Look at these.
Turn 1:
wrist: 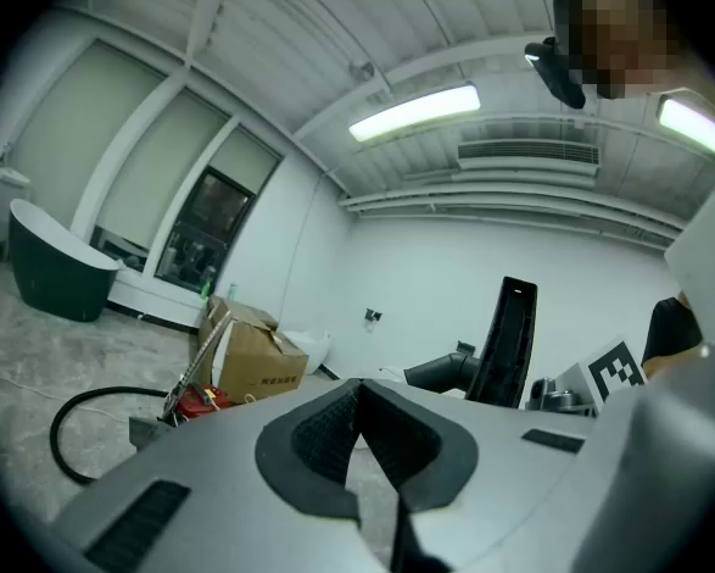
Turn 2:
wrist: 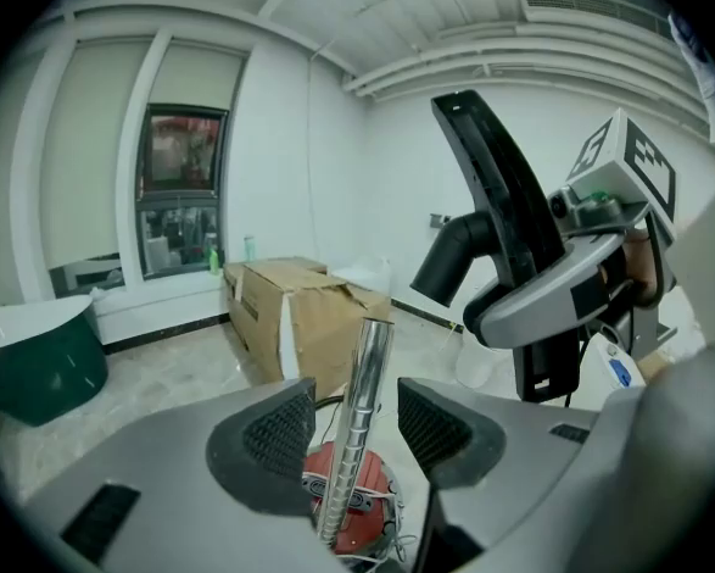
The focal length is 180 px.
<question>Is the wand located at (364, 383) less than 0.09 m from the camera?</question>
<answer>no</answer>
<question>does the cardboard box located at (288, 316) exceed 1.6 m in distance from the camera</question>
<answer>no</answer>
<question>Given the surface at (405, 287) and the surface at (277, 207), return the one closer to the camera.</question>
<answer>surface at (277, 207)</answer>
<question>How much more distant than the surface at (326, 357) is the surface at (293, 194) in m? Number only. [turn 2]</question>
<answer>0.75</answer>
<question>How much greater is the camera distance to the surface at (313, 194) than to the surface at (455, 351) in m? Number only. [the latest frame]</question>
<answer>0.32</answer>
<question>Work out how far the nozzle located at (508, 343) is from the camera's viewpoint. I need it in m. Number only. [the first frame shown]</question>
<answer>0.16</answer>
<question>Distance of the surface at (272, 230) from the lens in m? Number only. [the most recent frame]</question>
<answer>1.55</answer>
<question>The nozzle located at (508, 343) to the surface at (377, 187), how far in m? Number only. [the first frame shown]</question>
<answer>2.93</answer>
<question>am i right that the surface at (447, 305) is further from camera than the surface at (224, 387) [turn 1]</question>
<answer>yes</answer>
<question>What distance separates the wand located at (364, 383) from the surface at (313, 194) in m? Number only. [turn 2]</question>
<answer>1.93</answer>
